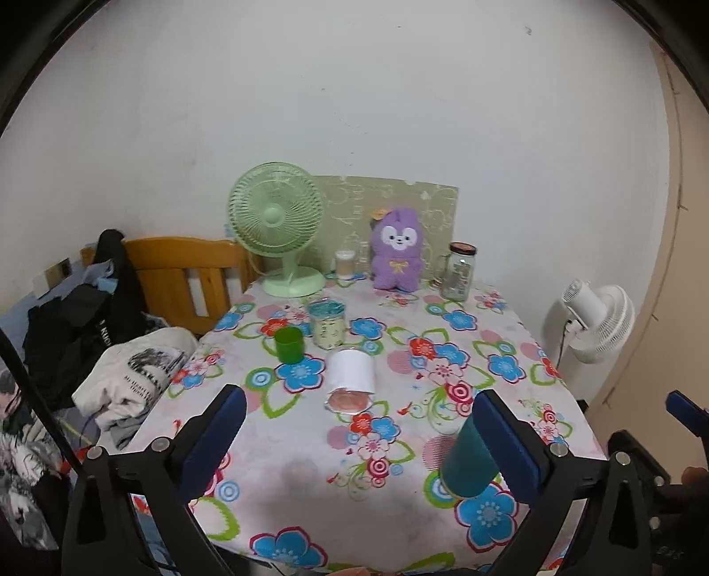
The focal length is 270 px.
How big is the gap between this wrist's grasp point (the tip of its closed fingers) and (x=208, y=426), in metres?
0.07

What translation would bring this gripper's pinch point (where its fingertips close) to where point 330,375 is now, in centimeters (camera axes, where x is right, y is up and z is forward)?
(-3.6, -5.6, 23.1)

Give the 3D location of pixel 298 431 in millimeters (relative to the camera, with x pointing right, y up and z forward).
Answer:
(-78, -163, 332)

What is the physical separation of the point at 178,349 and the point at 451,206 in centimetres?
86.4

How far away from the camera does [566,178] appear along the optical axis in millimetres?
615

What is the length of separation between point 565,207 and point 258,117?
995mm

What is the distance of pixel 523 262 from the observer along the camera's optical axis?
76.9cm

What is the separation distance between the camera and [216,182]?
2.251ft

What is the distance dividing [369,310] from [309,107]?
0.58 meters

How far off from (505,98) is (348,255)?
688 mm

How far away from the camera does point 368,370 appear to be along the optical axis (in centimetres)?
36.9

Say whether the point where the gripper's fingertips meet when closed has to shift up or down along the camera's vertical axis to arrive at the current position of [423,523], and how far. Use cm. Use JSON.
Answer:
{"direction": "down", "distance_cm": 19.6}

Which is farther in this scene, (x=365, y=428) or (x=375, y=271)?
(x=375, y=271)

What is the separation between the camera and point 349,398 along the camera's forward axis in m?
0.35

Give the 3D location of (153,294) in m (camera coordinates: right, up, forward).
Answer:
(-0.789, 0.056, 0.842)

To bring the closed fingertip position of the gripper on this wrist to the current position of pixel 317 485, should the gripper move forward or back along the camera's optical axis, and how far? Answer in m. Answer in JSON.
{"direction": "forward", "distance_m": 0.133}

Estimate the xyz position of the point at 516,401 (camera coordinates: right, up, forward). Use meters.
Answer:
(0.261, -0.151, 0.376)

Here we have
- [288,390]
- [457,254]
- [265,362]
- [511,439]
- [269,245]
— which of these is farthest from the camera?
[457,254]

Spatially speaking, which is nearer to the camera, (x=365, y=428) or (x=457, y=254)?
(x=365, y=428)

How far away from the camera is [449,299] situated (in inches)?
27.19

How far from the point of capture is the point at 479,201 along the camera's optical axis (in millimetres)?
694

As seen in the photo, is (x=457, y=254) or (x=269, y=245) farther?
(x=457, y=254)

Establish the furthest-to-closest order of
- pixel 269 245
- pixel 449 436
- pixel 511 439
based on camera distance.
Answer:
pixel 269 245
pixel 449 436
pixel 511 439

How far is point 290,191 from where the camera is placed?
517mm

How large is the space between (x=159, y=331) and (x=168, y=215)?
397 mm

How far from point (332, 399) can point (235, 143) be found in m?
0.74

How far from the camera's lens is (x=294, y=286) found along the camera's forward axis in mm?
682
